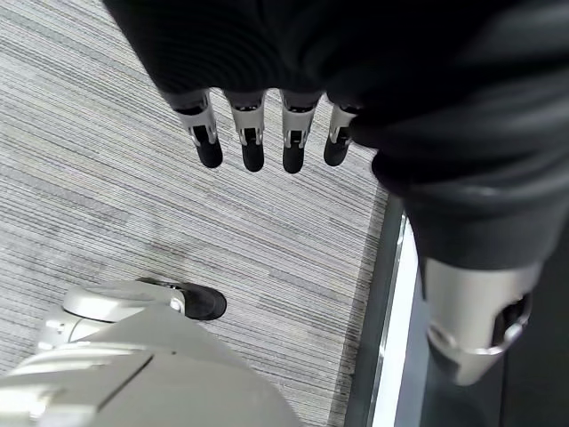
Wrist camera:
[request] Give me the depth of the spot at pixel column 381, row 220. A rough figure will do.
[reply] ~0.76 meters
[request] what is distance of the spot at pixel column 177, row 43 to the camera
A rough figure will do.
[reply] ~0.06 meters
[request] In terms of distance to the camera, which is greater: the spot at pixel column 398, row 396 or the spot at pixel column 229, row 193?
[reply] the spot at pixel column 229, row 193
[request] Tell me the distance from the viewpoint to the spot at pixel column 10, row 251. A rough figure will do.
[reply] ~0.46 meters
